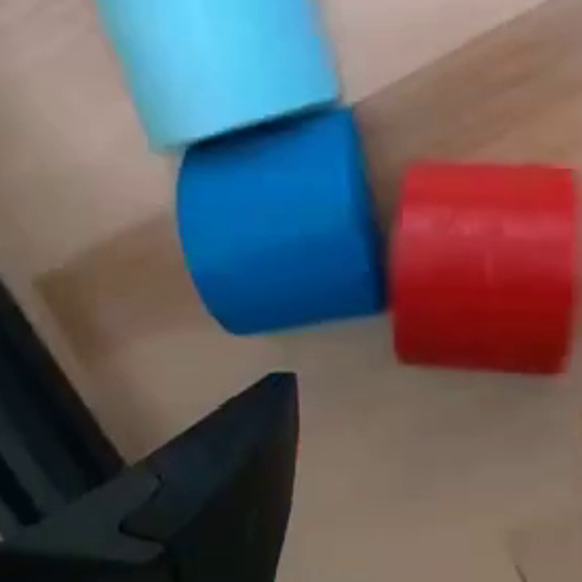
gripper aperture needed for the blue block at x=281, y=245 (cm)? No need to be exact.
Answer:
3cm
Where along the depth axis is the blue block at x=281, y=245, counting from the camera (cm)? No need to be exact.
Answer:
11cm
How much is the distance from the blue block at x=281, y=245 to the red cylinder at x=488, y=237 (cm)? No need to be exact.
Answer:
3cm
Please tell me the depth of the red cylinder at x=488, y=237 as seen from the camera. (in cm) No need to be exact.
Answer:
11cm
